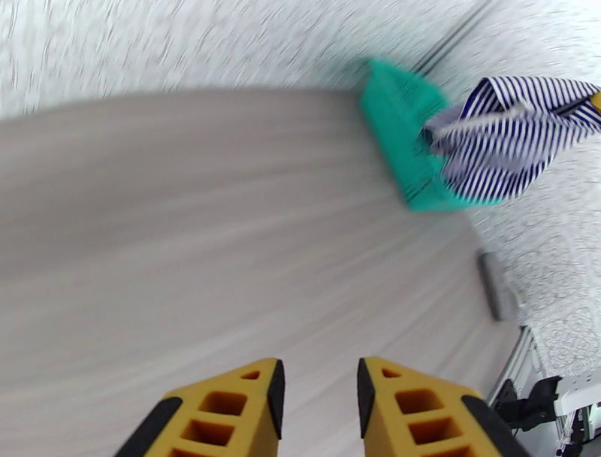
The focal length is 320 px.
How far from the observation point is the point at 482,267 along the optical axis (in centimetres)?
66.2

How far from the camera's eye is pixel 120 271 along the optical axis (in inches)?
11.04

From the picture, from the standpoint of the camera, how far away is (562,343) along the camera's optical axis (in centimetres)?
61.0

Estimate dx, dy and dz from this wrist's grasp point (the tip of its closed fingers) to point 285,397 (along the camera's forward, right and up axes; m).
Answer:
(0.221, -0.029, -0.142)

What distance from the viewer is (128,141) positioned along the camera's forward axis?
352 mm

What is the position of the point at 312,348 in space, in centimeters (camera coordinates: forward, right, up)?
(35.9, 0.3, -14.8)

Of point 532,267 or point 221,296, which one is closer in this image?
point 221,296

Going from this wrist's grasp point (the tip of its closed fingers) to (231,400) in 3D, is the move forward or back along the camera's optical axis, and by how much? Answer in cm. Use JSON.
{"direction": "back", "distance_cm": 2.0}

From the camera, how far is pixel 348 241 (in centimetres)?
47.7

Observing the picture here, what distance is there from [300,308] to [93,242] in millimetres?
257

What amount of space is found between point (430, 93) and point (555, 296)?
2.117ft

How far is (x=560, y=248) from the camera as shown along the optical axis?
1.952 feet

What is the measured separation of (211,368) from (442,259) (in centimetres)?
49.0

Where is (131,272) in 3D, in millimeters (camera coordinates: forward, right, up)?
(287, -186, -49)

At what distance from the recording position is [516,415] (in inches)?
15.28

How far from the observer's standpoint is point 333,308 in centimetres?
40.4

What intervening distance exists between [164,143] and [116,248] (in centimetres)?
16.4

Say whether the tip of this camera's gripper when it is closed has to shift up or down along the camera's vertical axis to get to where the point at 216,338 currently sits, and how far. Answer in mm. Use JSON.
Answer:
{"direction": "down", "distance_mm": 71}

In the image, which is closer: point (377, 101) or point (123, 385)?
point (123, 385)

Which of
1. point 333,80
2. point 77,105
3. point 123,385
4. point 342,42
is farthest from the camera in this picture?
point 333,80

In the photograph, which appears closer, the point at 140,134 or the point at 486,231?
the point at 140,134

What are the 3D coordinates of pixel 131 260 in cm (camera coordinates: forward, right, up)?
(29.3, -18.9, -3.7)

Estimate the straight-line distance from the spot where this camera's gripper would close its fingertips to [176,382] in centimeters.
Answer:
24.0

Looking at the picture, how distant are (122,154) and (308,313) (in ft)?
1.022

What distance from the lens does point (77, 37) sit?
24.8 centimetres

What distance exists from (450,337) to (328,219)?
1.021 feet

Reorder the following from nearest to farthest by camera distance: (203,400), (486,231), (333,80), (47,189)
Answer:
1. (203,400)
2. (47,189)
3. (333,80)
4. (486,231)
